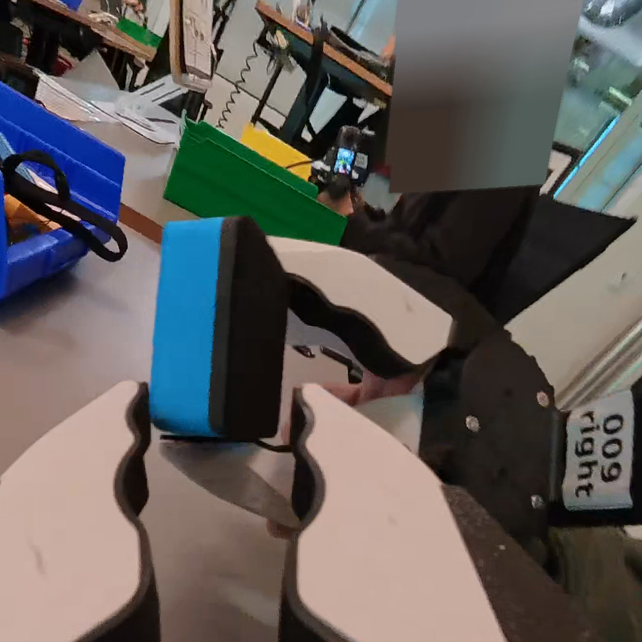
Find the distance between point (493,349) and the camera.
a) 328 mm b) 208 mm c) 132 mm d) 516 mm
b
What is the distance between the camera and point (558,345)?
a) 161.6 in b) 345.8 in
a
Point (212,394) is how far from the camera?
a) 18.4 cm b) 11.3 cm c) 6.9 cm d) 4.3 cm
b
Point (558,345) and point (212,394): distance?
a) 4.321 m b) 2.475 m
a
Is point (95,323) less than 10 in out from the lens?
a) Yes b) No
b
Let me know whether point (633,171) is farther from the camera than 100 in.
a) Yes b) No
a
